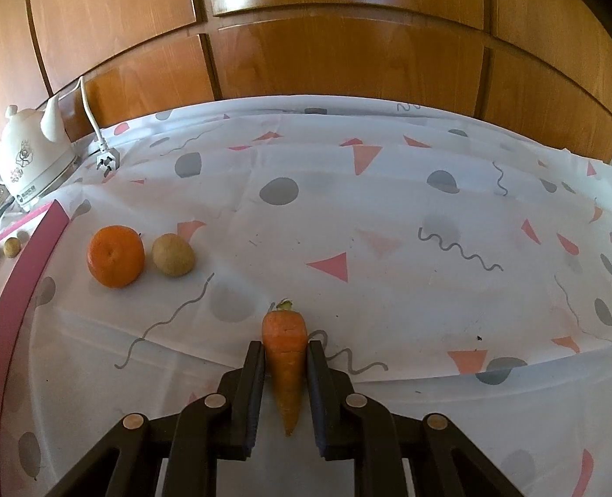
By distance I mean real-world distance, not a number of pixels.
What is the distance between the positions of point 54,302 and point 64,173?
1.086 ft

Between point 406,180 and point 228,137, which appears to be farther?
point 228,137

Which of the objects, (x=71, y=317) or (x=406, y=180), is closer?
(x=71, y=317)

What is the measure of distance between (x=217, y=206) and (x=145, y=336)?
0.115m

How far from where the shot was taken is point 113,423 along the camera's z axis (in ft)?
0.280

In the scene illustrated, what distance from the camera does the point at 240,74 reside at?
0.318 metres

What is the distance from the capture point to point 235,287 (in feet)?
0.485

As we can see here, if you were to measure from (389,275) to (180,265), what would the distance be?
0.123m

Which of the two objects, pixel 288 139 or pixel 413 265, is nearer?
pixel 413 265

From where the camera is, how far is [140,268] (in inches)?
5.84

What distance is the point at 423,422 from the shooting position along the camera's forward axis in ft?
0.208

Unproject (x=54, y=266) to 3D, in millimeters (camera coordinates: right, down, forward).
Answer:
(-220, 8, 159)

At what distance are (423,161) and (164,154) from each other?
28.2 centimetres

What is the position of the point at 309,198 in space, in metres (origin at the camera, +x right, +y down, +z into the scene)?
(0.003, -0.038, 0.202)

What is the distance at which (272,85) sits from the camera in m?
0.329

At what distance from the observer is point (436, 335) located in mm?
123

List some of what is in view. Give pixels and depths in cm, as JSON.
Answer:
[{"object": "carrot", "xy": [285, 353], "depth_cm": 10.8}, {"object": "tan fruit", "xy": [173, 255], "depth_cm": 14.4}, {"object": "patterned cloth", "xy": [378, 235], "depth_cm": 17.4}]

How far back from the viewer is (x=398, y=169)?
214mm
